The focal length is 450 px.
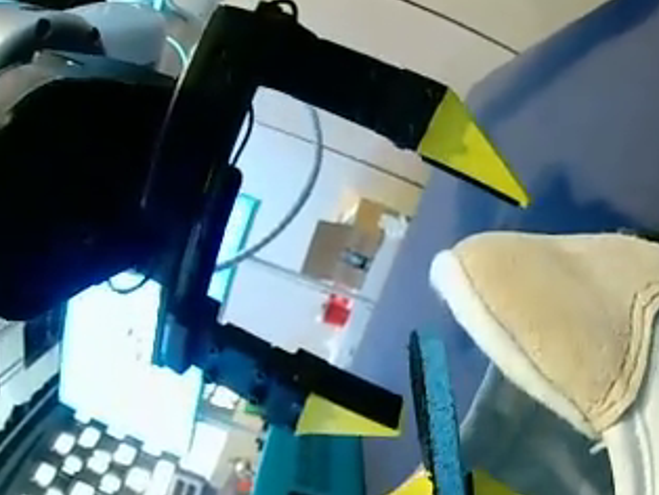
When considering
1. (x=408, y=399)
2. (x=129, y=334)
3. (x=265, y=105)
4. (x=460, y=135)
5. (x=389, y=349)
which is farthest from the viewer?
(x=265, y=105)

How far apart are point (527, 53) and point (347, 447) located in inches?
24.83

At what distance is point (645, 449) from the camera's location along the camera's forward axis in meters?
0.051

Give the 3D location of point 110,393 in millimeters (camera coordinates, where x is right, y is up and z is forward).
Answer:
(-907, -521, 1549)

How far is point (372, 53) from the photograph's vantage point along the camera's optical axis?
6.418ft

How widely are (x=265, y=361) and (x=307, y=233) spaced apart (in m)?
2.168

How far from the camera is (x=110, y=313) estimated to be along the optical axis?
5.033 ft

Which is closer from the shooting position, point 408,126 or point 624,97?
point 408,126

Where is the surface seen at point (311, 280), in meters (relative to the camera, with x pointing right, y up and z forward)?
(-0.073, -0.129, 1.791)

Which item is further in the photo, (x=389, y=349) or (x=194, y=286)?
(x=389, y=349)

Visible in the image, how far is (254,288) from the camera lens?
2.497 metres

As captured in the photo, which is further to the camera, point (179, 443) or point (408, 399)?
point (179, 443)

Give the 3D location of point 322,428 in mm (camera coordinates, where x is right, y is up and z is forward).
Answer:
(-5, -64, 149)

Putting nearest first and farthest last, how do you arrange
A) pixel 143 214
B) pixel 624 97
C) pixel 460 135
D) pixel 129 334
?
pixel 460 135 → pixel 143 214 → pixel 624 97 → pixel 129 334

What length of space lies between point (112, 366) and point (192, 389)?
0.347 metres

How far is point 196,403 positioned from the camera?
1.561 meters

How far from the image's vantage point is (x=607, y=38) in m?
0.312

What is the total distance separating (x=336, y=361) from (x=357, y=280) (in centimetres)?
38.4

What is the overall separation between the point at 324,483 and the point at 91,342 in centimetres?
139.3

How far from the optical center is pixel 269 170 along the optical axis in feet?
7.337

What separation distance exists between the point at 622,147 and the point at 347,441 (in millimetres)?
552

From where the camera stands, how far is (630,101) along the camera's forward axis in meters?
0.243

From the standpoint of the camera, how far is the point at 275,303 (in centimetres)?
252.5
